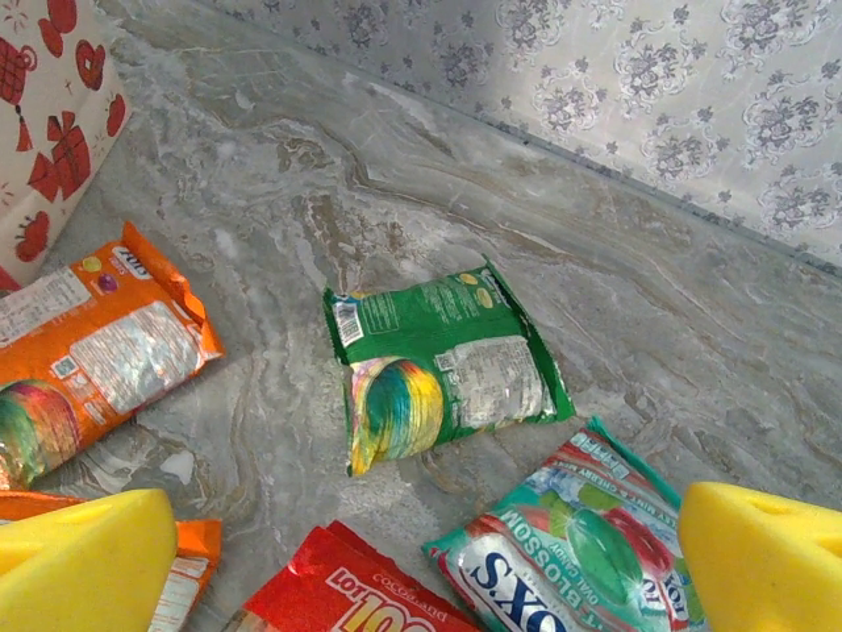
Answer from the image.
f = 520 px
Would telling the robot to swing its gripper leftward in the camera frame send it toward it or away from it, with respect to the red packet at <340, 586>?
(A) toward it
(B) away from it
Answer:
A
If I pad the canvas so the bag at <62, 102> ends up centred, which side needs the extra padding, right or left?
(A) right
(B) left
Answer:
B
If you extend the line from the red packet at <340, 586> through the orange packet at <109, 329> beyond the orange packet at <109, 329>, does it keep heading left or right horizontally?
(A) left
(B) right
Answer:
A
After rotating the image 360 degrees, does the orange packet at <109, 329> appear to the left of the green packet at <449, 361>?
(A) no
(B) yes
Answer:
B
